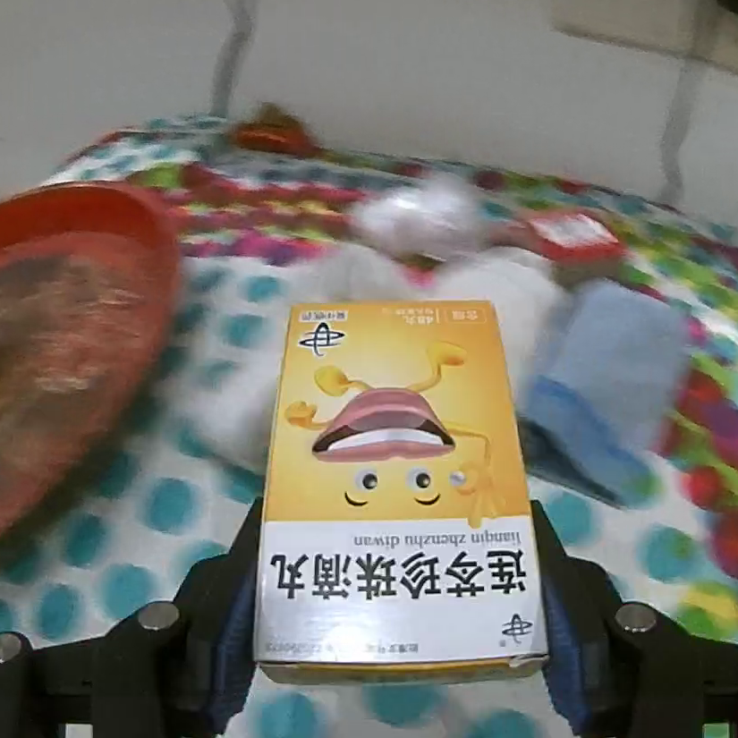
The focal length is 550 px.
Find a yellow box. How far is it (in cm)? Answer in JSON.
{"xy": [397, 538], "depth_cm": 9.6}
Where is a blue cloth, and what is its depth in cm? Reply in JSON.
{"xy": [601, 393], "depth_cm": 19.6}
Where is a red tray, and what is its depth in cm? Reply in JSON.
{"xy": [64, 275], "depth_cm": 32.2}
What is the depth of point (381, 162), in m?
0.409
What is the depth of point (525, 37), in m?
0.318
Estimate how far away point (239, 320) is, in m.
0.280
